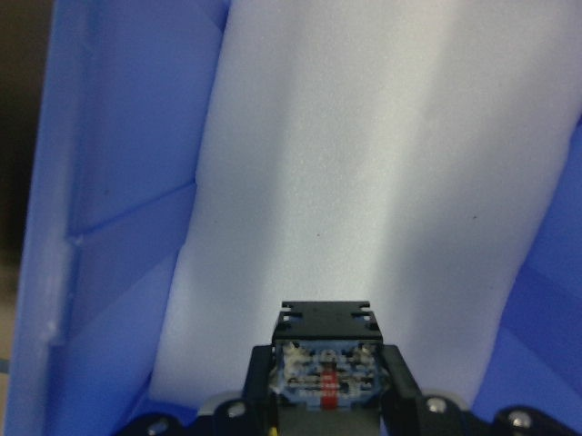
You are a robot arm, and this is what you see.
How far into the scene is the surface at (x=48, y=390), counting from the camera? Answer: 11.4 cm
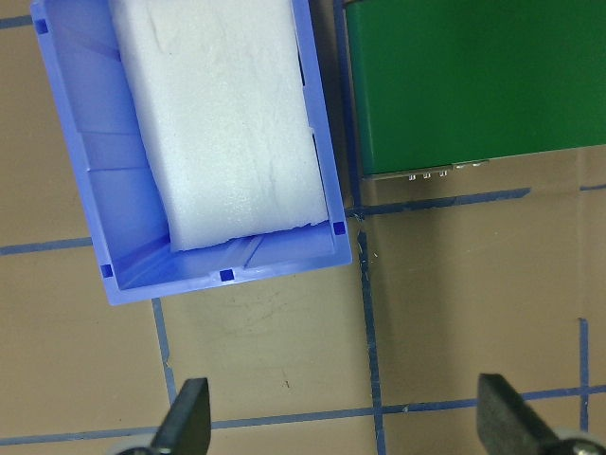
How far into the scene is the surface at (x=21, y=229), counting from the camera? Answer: 49.3 cm
